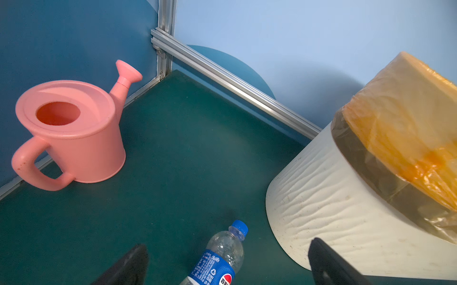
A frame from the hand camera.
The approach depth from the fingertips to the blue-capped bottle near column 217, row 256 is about 9 centimeters.
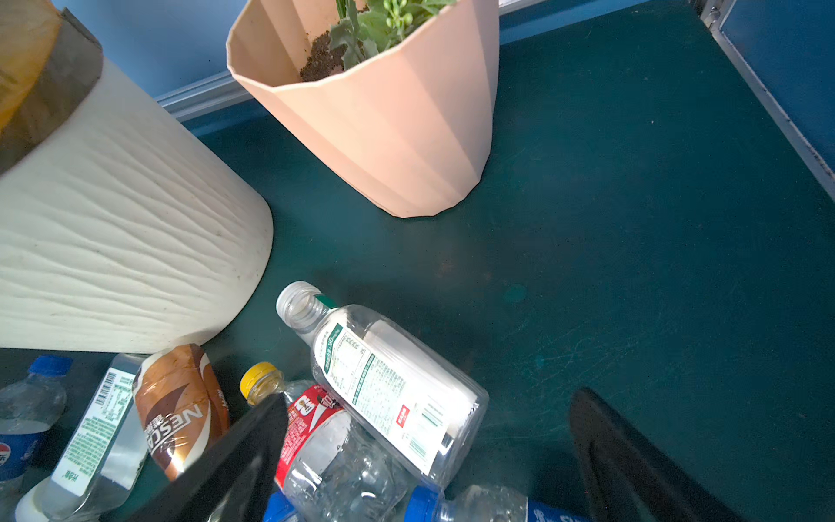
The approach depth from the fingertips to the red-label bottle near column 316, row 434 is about 7 centimeters.
